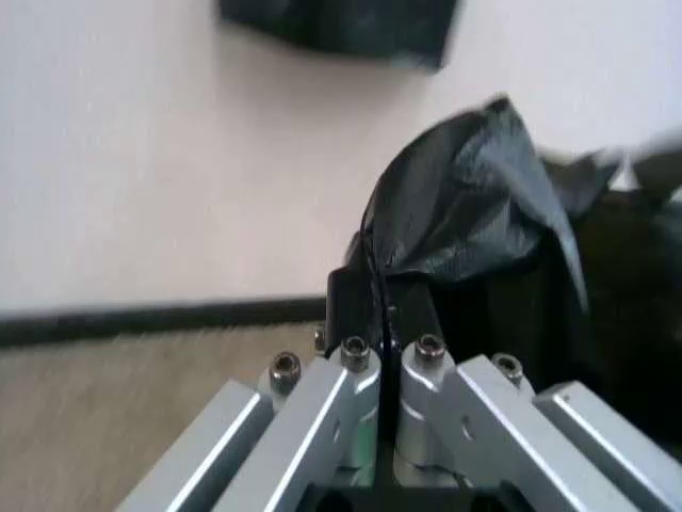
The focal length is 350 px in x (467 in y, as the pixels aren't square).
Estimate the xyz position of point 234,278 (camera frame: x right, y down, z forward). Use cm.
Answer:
(-16.4, 2.4, 55.6)

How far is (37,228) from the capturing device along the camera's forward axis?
0.426 metres

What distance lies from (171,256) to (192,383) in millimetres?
148

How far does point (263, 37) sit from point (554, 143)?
48.7 cm

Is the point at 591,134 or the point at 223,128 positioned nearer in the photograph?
the point at 223,128

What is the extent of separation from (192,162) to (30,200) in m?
0.186

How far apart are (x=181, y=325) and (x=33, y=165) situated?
257 mm

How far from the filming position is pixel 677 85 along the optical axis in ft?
1.879

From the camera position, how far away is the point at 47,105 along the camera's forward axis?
1.185 ft

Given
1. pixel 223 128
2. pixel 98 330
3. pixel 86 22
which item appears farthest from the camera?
pixel 98 330

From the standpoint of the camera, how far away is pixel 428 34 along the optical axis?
385 mm

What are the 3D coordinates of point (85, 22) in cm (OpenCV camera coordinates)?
(-24.6, -17.3, 33.5)

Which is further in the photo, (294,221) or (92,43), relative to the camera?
(294,221)

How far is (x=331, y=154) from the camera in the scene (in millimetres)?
485

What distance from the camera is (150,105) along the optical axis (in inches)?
15.31

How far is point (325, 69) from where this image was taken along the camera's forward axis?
423 mm

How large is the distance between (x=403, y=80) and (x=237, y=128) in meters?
0.221

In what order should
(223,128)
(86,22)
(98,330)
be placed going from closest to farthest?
1. (86,22)
2. (223,128)
3. (98,330)

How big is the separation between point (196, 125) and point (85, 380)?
1.049 feet

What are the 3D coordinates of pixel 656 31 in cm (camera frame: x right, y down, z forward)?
(47.1, -25.2, 50.5)

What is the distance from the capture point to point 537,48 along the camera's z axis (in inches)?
18.55

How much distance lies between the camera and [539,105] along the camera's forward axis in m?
0.522

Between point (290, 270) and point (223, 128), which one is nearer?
point (223, 128)
